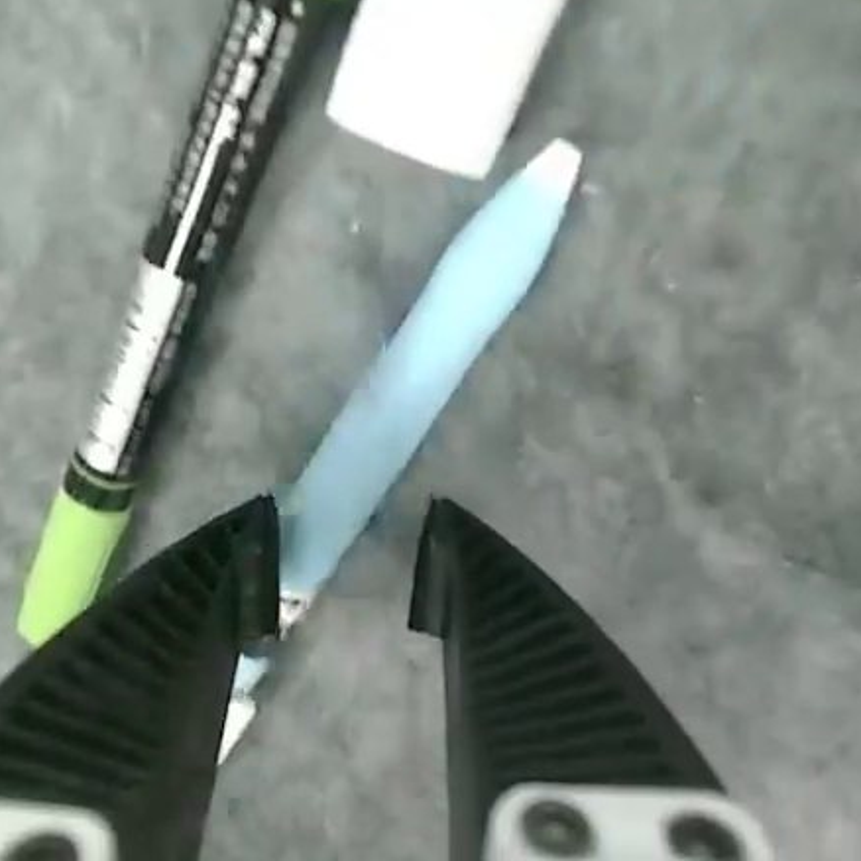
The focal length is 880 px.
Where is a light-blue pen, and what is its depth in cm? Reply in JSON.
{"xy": [421, 341], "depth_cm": 11.8}
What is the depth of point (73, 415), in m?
0.13
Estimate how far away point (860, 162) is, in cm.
11.2
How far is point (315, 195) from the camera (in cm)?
11.5
